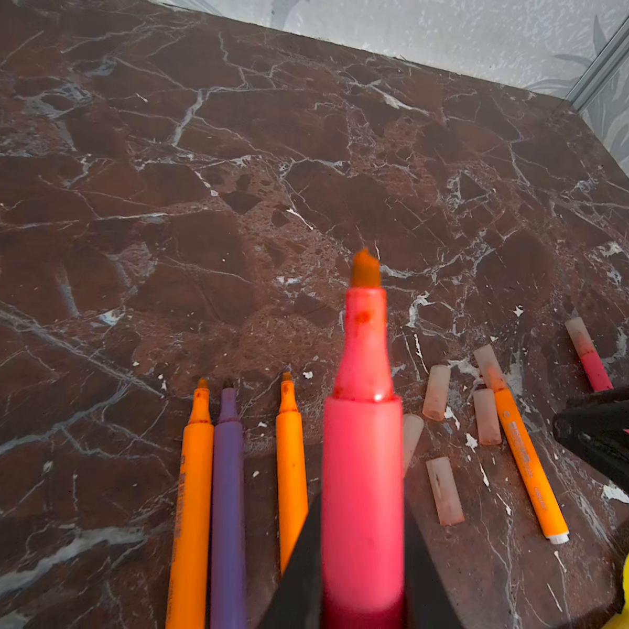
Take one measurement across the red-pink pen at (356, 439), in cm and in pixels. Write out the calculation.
Actual size ≈ 1.4 cm
Opposite edges: (323, 439), (402, 439)
Size in pixels = 402 - 323 = 79 px
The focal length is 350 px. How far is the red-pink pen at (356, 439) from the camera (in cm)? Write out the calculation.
Depth = focal length * actual size / size in pixels = 350 * 1.4 / 79 = 6.2 cm
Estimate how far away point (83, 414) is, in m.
0.186
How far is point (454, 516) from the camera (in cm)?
21.5
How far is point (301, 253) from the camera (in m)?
0.286
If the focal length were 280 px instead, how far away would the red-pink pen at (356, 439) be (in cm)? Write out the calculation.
Depth = focal length * actual size / size in pixels = 280 * 1.4 / 79 = 5.0 cm
